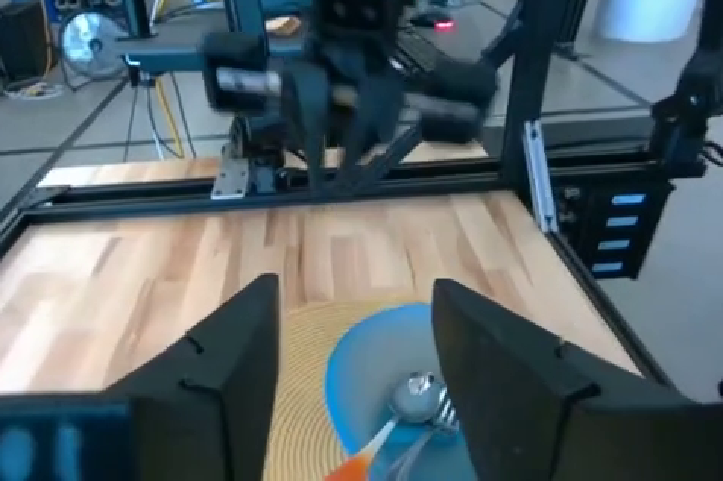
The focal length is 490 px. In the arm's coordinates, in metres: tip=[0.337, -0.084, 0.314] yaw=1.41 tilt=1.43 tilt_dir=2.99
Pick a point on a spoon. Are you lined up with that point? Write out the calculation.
Spoon: pixel (415, 402)
Where the gripper would land, going straight down: below the image
Offset right in the image ≈ 0.065 m
Offset up in the image ≈ 0.203 m
Image right, in the arm's axes = (cos(yaw), sin(yaw)) = (cos(1.41), sin(1.41)) = (0.160, 0.987)
Image up, in the arm's axes = (-sin(yaw), cos(yaw)) = (-0.987, 0.160)
Move = offset right × image right + offset up × image up = 0.065 × (0.160, 0.987) + 0.203 × (-0.987, 0.160) = (-0.190, 0.097) m
New position = tip + move = (0.337, -0.084) + (-0.190, 0.097) = (0.147, 0.013) m
Distance to move = √((-0.190)² + 0.097²) = 0.213 m
Lined up (within 0.02 m)? 0.213 ≥ 0.02, so no
